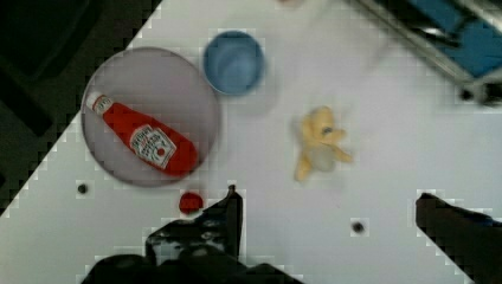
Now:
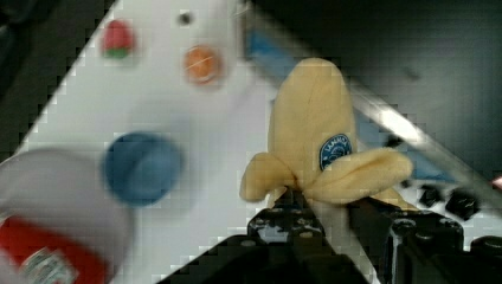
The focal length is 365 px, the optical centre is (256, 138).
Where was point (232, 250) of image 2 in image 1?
on the gripper
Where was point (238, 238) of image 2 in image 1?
on the gripper
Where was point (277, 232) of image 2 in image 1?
on the gripper
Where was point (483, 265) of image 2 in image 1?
on the gripper
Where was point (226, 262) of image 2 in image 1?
on the gripper
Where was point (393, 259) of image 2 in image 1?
on the gripper
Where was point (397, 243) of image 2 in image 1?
on the gripper
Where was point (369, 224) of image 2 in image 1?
on the gripper
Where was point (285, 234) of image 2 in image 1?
on the gripper
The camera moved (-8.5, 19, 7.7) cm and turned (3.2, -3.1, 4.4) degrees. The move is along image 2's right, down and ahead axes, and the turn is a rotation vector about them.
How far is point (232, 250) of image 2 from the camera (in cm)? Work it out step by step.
In image 1: it moves with the camera, so can't triangulate
Estimated depth ≈ 10.4 cm
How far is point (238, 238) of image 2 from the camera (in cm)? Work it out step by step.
In image 1: it moves with the camera, so can't triangulate
Estimated depth ≈ 11.0 cm
